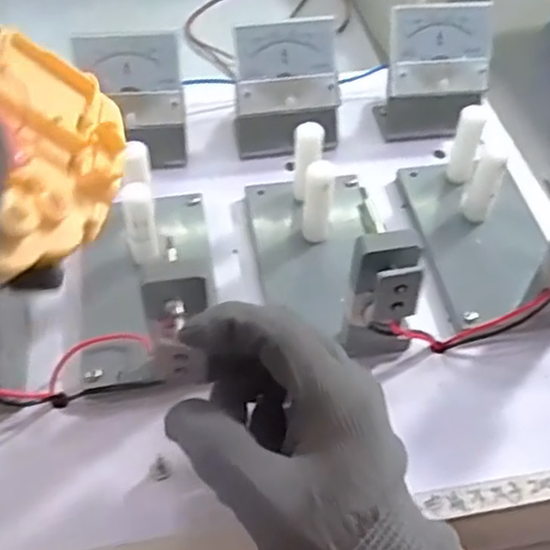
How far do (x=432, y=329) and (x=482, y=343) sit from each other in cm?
2.6

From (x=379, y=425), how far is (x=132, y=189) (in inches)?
6.69

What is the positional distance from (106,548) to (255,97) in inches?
10.12

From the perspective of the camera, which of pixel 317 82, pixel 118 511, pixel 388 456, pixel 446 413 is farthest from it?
pixel 317 82

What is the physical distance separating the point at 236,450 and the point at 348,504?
0.042 m

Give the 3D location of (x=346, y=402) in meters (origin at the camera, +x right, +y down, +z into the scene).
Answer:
(0.025, 0.045, 0.248)

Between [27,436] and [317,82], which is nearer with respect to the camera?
[27,436]

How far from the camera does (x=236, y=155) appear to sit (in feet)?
1.438

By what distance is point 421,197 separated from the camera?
41.7cm

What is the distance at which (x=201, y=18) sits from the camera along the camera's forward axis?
631 millimetres

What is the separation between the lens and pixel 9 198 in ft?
0.722

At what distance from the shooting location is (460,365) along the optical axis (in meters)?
0.346

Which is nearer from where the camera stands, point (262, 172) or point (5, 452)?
point (5, 452)

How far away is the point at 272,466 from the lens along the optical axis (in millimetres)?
237

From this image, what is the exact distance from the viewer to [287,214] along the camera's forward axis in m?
0.399

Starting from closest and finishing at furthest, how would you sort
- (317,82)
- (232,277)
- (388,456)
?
(388,456)
(232,277)
(317,82)

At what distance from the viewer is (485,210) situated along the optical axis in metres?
0.387

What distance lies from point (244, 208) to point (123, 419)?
146 mm

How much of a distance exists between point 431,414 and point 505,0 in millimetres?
885

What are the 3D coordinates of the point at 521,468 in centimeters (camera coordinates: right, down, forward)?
(11.1, 8.7, 31.8)

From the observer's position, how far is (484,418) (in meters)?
0.330

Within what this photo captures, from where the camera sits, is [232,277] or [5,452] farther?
[232,277]

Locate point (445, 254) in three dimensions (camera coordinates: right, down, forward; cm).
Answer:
(9.9, -1.2, 39.9)
